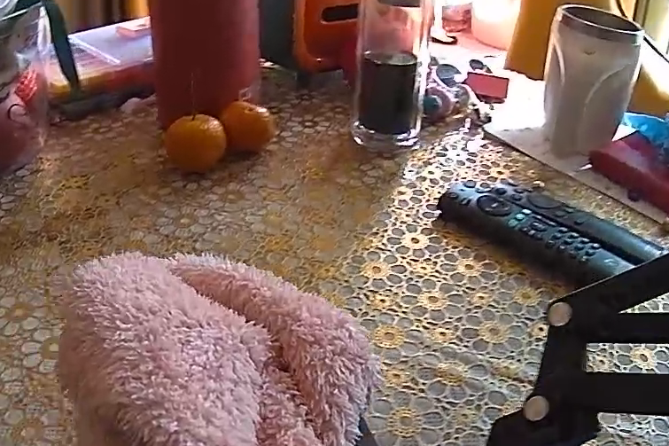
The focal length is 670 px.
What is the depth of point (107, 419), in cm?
10.8
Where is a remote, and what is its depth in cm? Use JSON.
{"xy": [489, 210], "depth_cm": 48.3}
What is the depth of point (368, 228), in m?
0.494
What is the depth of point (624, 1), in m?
1.046
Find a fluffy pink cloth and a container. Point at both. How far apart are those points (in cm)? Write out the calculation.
Fluffy pink cloth: pixel (208, 370), depth ~ 11.5 cm
Container: pixel (396, 5), depth ~ 51.2 cm
Gap across the image ~ 26.1 cm
Depth gap = 51.2 - 11.5 = 39.7 cm
Distance = sqrt(gap across the image**2 + depth gap**2) = sqrt(26.1**2 + 39.7**2) = 47.5 cm
